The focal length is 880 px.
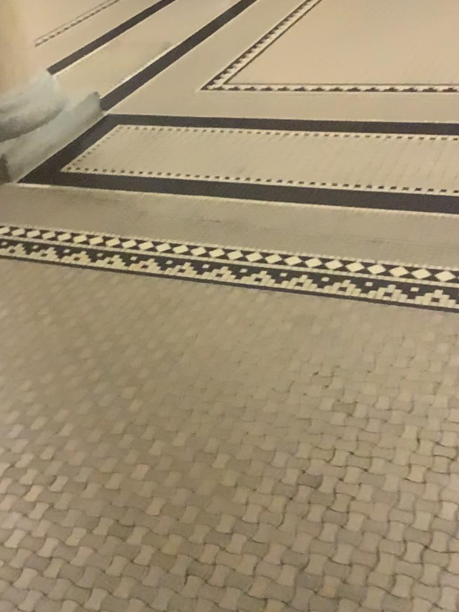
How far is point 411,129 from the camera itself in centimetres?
325

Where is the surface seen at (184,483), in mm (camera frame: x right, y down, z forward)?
(-93, 368, 1848)

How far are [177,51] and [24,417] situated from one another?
2823mm

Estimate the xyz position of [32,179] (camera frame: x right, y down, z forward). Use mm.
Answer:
(-754, -485, 3322)

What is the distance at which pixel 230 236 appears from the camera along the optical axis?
2739 mm

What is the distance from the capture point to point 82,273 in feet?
8.72

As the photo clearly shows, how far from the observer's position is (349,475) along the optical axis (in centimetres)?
181

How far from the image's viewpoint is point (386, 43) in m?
4.16

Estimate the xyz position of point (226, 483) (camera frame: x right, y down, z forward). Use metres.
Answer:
(-0.01, 0.36, 1.83)

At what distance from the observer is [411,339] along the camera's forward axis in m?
2.17

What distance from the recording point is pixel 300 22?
464 cm

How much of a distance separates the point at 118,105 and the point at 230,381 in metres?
2.07

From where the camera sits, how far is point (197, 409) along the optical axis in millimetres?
2039

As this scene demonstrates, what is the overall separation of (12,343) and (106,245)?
55 cm

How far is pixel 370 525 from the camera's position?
169cm

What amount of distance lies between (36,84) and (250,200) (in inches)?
47.7

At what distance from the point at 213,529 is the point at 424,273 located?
3.38 ft
